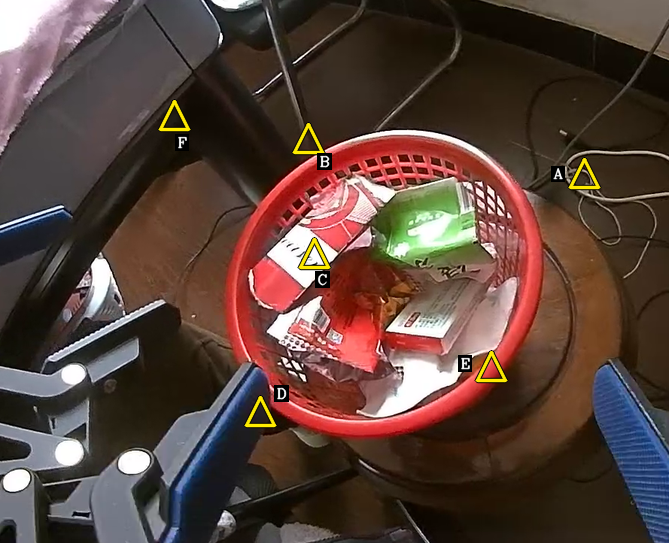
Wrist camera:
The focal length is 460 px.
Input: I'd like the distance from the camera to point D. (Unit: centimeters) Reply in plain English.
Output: The estimated depth of point D from the camera is 10.8 cm.
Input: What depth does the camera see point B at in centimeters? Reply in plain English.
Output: Point B has a depth from the camera of 96.0 cm.
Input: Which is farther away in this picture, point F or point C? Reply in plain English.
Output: Measured from the camera, the farther of point F and point C is point F.
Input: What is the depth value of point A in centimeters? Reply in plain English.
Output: Point A appears at a camera distance of 82.4 cm.
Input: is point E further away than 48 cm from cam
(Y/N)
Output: N
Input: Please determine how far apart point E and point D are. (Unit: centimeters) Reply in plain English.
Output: Taking depth into account, point E and point D are 16.3 cm apart.
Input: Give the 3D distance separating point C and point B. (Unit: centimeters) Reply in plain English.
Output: The direct distance between point C and point B works out to 71.3 cm.
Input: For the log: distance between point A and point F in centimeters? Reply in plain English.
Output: Going straight from point A to point F covers 79.8 cm.
